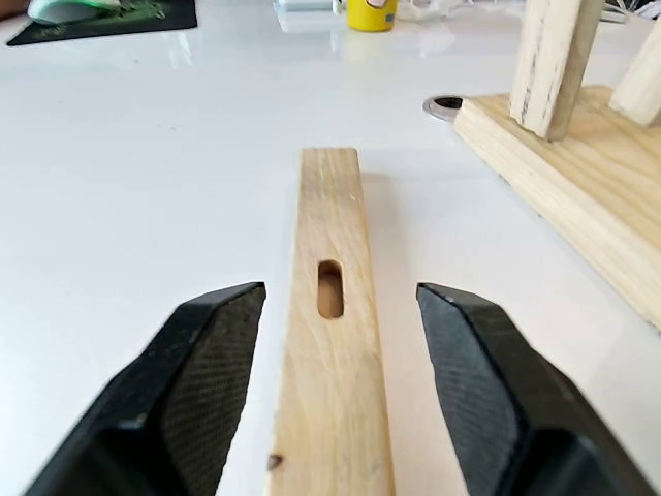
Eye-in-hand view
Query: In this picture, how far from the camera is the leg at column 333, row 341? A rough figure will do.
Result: About 11 cm.
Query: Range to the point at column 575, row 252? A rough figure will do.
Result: Roughly 17 cm from the viewpoint.
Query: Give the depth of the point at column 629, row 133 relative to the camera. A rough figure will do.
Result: 20 cm, roughly.
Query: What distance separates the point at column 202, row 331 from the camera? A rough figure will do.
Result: I'd estimate 6 cm.
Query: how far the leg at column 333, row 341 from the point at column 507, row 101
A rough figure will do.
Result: It comes to 23 cm.
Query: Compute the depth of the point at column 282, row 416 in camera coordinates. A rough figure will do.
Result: 10 cm.
